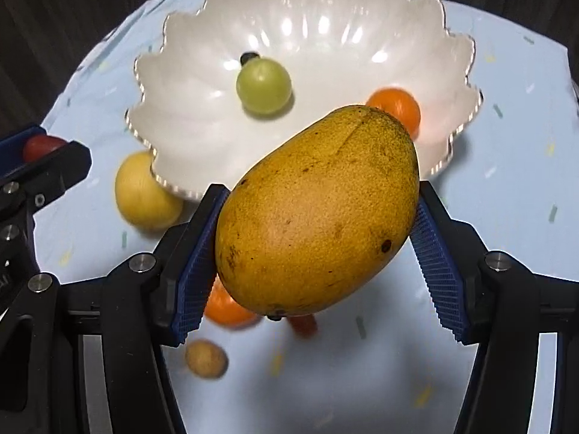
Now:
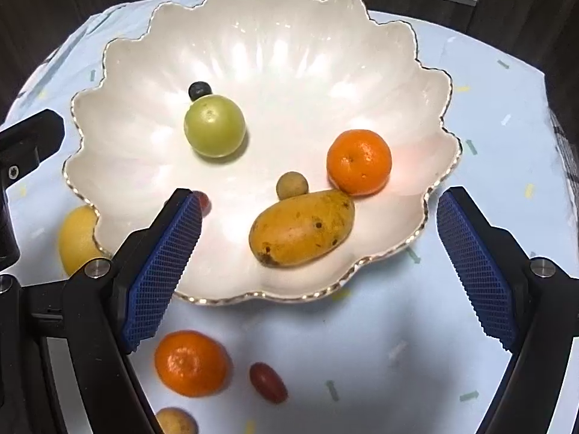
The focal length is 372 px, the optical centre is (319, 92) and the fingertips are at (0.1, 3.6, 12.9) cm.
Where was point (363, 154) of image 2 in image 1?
[394, 108]
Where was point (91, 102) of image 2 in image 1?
[152, 64]
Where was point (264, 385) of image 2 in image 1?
[297, 320]
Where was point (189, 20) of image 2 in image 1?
out of view
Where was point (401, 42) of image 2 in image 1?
[431, 13]
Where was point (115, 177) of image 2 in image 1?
[173, 126]
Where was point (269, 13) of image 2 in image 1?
out of view
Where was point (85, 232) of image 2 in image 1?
[142, 168]
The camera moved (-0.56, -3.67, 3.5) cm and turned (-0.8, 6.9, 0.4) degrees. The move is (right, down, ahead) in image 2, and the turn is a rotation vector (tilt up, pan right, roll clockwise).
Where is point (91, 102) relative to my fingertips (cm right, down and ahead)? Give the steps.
In image 1: (152, 64)
Lens distortion: too large to triangulate
Depth: about 25.2 cm
Right of the camera: about -17.9 cm
Down from the camera: about 0.8 cm
Offset = (right, down, depth) - fingertips = (-17.9, 0.8, 25.2) - (0.1, 3.6, 12.9) = (-18.0, -2.8, 12.3) cm
Would closing now pinch that exact spot? no
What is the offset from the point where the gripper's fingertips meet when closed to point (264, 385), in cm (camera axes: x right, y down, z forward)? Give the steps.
In image 1: (297, 320)
Lens distortion: too large to triangulate
Depth: about 17.0 cm
Right of the camera: about -3.3 cm
Down from the camera: about 17.6 cm
Offset = (right, down, depth) - fingertips = (-3.3, 17.6, 17.0) - (0.1, 3.6, 12.9) = (-3.4, 14.0, 4.1) cm
Would closing now pinch that exact spot? no
